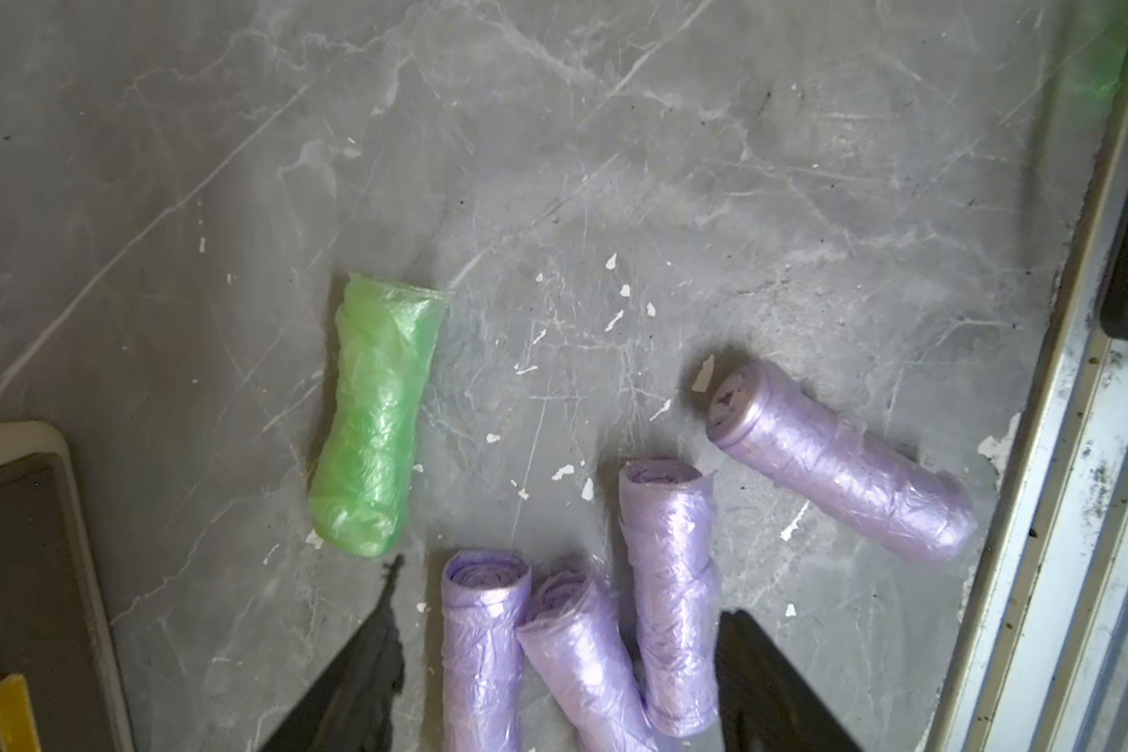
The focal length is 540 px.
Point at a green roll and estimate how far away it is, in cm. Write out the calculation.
Location: (387, 315)
Opposite edges: (345, 550), (397, 283)
Apparent size = √((397 − 345)² + (550 − 283)²) = 272 px
True size ≈ 10.1 cm
Depth = focal length × true size / apparent size = 540 × 10.1 / 272 = 20.1 cm
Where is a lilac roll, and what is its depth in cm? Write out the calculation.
Location: (901, 502)
Opposite edges: (818, 504), (864, 432)
Apparent size = √((864 − 818)² + (504 − 432)²) = 85 px
True size ≈ 3.1 cm
Depth = focal length × true size / apparent size = 540 × 3.1 / 85 = 19.7 cm
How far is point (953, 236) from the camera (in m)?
0.220
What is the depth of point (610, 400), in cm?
23.4
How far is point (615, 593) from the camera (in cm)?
24.8
